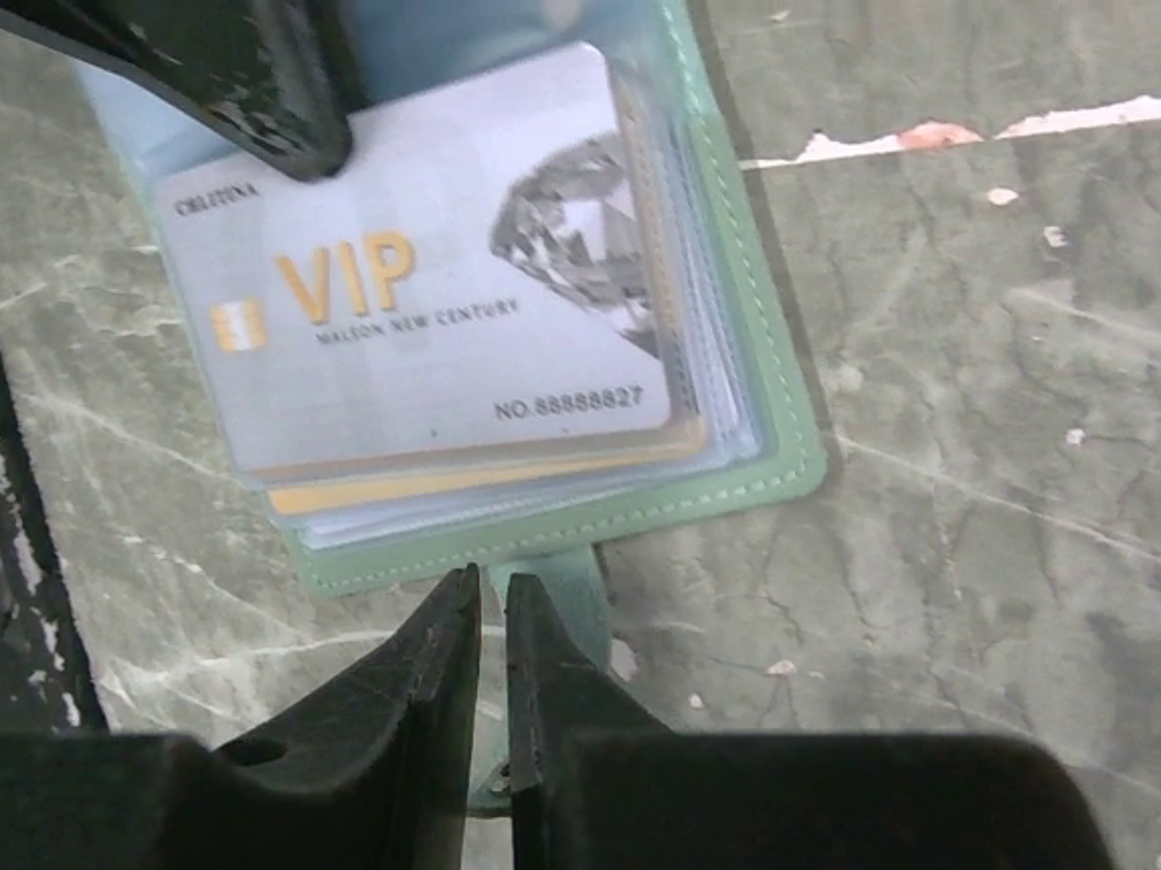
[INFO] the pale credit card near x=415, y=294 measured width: 0.054m
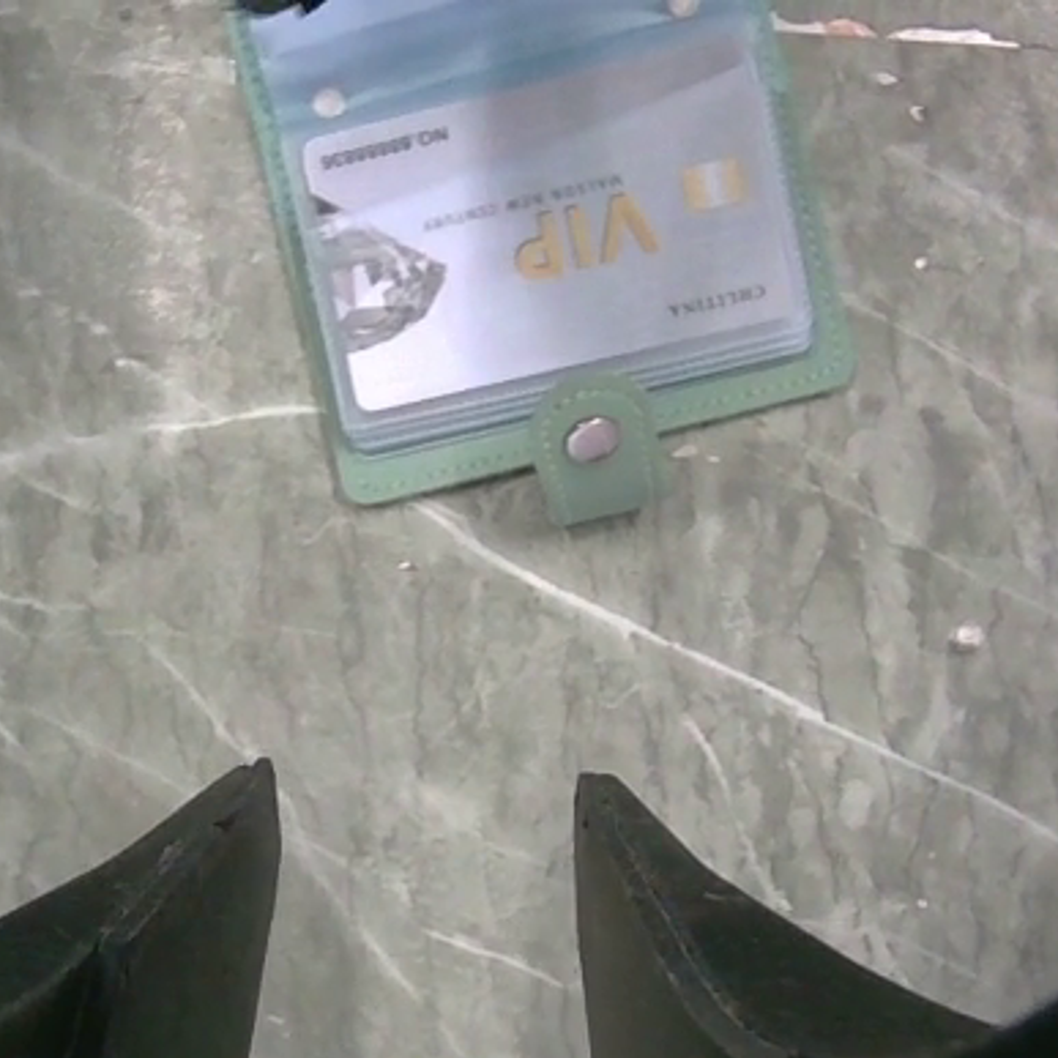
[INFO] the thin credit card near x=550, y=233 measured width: 0.054m
